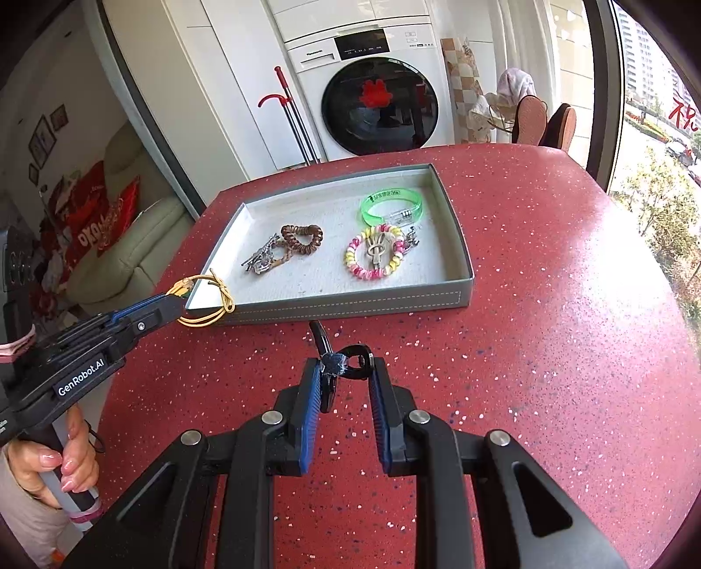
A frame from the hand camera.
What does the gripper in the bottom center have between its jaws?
It's holding a small black looped item that looks like a band or clip.

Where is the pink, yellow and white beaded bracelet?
In the shallow tray on the table

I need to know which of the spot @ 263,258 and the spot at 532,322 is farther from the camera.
The spot @ 263,258.

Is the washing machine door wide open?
No, it's closed.

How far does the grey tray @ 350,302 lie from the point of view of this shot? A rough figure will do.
226 mm.

